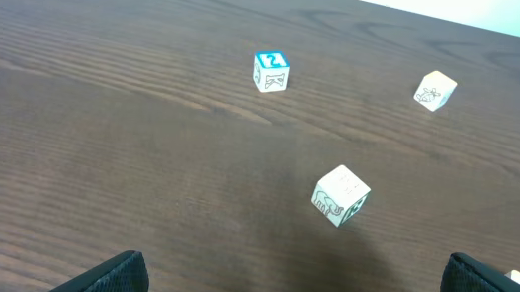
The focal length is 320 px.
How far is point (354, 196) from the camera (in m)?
0.235
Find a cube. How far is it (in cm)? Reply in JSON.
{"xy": [340, 194], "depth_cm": 23.5}
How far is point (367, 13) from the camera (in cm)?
51.7
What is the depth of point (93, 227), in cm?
22.0
